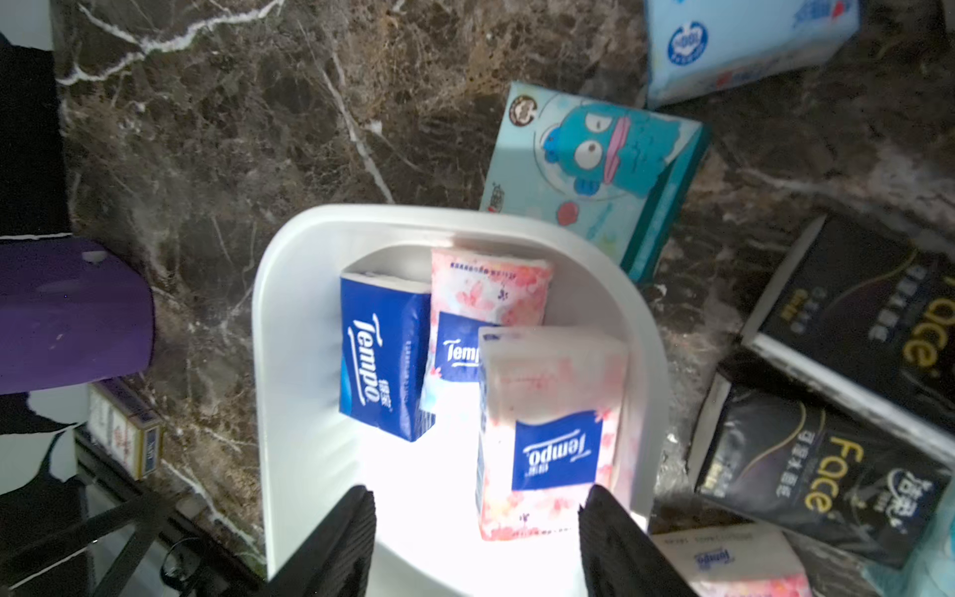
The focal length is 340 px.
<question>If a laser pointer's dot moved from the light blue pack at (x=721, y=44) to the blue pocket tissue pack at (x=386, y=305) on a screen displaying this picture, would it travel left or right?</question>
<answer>Left.</answer>
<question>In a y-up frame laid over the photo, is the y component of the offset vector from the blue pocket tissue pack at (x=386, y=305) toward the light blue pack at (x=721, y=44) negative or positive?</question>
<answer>Positive.</answer>
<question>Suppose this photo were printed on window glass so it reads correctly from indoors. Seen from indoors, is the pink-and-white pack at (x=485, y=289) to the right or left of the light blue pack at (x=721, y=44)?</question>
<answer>Left.</answer>
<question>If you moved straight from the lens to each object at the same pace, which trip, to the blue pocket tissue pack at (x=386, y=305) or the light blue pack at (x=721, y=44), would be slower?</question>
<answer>The blue pocket tissue pack.</answer>
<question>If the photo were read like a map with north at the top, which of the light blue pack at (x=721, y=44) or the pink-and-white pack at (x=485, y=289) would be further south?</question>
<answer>The pink-and-white pack.</answer>
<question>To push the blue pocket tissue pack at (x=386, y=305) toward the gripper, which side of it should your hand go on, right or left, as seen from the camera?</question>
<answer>Left.</answer>
